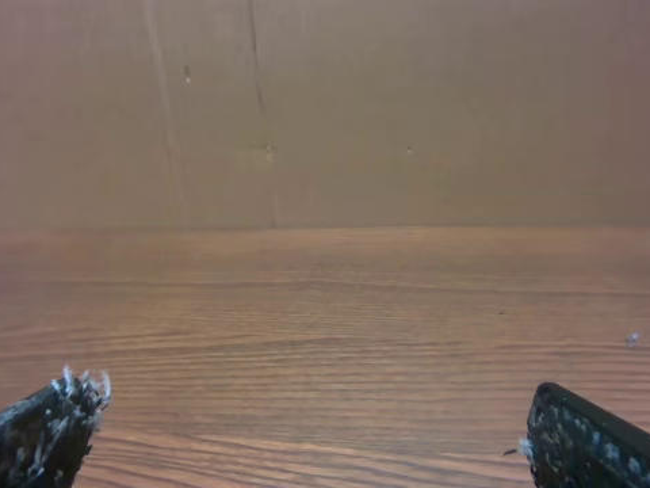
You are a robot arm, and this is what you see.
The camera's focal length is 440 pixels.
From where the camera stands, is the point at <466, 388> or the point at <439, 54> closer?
the point at <466, 388>

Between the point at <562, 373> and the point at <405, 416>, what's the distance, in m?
about 0.135 metres

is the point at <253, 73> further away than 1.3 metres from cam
no

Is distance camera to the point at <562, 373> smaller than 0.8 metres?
yes

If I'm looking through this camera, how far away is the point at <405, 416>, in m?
about 0.323 metres

